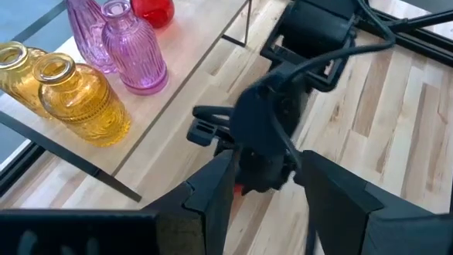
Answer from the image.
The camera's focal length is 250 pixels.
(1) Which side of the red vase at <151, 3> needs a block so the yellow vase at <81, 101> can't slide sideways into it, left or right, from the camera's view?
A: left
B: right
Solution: A
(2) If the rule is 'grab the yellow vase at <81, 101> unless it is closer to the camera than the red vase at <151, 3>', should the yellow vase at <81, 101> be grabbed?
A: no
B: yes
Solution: A
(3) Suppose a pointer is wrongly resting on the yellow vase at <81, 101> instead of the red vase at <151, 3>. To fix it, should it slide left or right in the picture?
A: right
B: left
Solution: A
